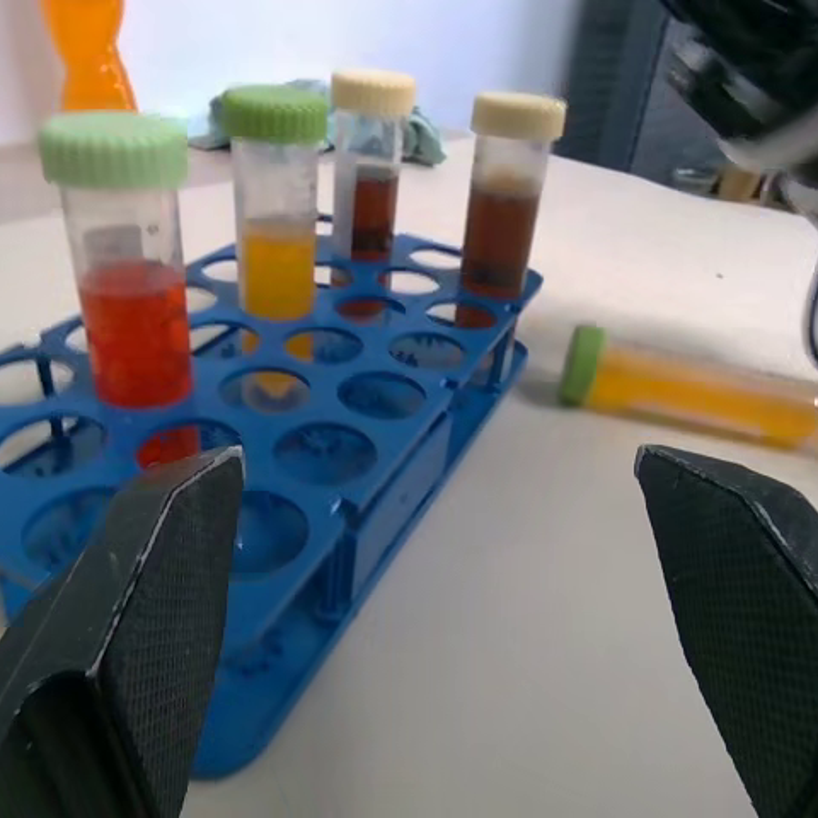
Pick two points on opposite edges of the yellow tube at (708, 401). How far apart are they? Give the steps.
Physical size ≈ 3.0 cm
Edge pixels: (703, 430), (717, 361)
Apparent size = √((717 - 703)² + (430 - 361)²) = 70 px
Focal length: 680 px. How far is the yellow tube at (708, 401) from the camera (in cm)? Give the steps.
Distance = focal length × physical size / apparent size = 680 × 3.0 / 70 = 29.1 cm
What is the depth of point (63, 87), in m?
0.524
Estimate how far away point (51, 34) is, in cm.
50.2
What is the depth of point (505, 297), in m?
0.281
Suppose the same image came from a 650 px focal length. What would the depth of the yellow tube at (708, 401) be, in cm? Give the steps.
Distance = focal length × physical size / apparent size = 650 × 3.0 / 70 = 27.9 cm
